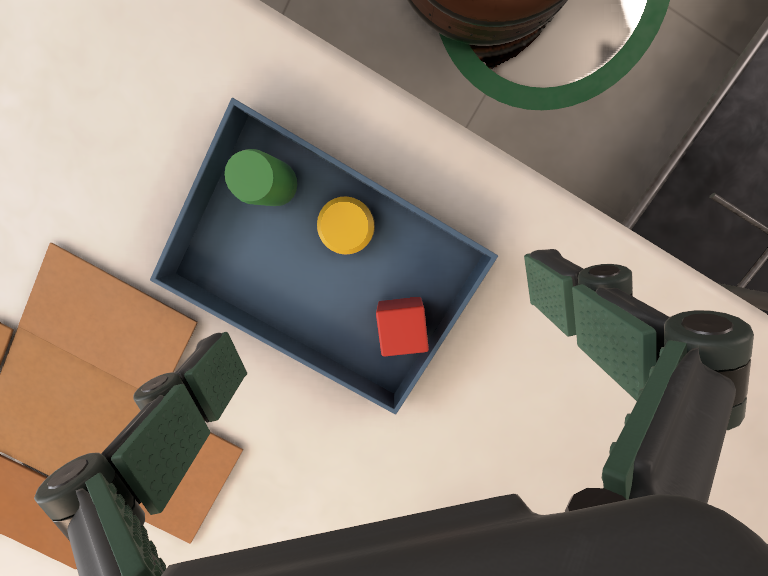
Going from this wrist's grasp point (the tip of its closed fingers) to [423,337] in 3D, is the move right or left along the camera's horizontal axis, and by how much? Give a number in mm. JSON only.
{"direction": "right", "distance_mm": 32}

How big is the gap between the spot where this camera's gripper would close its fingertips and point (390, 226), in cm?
13.8

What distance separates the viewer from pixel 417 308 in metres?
0.268

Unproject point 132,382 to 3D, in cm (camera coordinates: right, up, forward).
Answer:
(-22.4, -8.4, 32.5)

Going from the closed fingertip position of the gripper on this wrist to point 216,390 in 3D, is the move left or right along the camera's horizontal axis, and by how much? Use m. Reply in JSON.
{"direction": "left", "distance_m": 0.066}

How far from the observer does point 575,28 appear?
997mm

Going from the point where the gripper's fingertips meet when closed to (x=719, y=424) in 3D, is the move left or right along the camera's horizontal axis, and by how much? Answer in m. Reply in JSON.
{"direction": "right", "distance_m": 0.070}

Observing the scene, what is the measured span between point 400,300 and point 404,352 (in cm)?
4.3

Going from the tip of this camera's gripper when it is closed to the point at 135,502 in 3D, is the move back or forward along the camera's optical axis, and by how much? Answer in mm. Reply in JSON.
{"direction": "back", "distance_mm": 60}

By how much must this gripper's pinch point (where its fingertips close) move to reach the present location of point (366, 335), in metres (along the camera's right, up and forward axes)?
(-0.012, -0.027, 0.141)

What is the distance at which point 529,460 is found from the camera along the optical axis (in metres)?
0.333

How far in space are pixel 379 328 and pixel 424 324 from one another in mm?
34

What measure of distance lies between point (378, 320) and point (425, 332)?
0.036 m

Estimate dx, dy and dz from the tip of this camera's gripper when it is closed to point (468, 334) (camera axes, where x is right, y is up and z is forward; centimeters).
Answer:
(7.5, -2.6, 14.2)

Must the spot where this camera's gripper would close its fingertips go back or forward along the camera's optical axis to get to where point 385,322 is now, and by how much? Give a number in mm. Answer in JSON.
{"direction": "forward", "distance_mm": 101}

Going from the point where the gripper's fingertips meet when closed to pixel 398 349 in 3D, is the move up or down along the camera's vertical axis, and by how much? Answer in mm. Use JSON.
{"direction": "down", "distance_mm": 33}

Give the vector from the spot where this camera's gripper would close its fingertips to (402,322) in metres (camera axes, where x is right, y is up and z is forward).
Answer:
(0.016, -0.012, 0.101)

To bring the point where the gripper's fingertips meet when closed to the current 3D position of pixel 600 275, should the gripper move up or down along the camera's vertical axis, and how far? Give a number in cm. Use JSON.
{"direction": "up", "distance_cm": 1.8}

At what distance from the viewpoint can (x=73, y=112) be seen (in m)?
0.288

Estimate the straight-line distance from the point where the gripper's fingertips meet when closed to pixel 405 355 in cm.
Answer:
15.2
